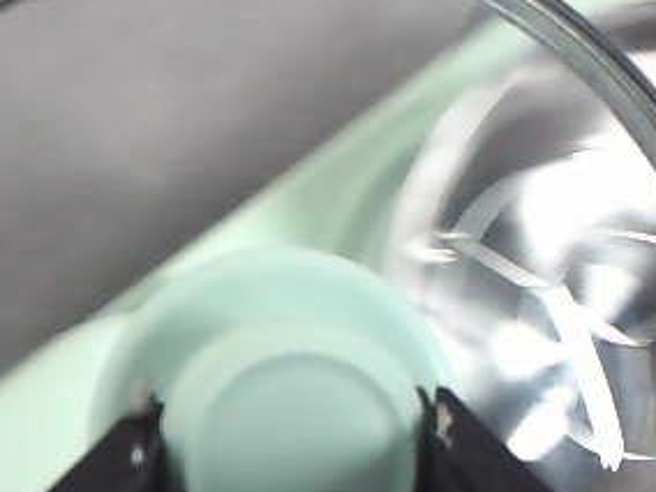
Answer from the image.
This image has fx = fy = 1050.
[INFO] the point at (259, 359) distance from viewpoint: 11.2 cm.
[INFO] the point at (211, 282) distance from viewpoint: 12.4 cm.
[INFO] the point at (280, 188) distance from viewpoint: 32.9 cm.
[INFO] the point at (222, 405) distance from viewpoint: 11.1 cm.
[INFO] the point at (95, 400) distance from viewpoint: 13.3 cm.
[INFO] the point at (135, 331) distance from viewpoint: 12.9 cm.
